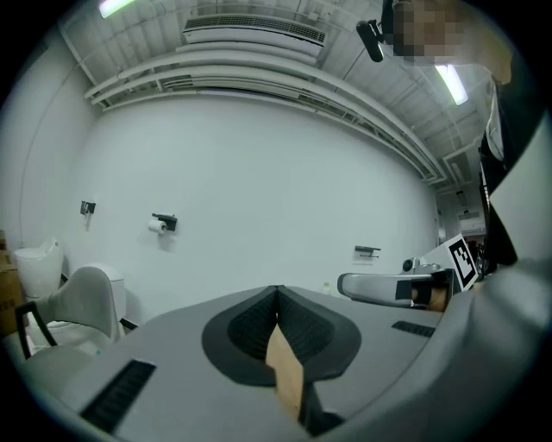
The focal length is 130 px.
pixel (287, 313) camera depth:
9.3 centimetres.
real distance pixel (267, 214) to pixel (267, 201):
10.2 centimetres.
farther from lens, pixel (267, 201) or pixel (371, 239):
Pixel (371, 239).
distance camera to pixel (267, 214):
98.5 centimetres.
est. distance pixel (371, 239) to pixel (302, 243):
79.9 centimetres.
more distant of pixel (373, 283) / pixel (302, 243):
Pixel (302, 243).
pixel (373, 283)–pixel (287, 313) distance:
9.3 centimetres.
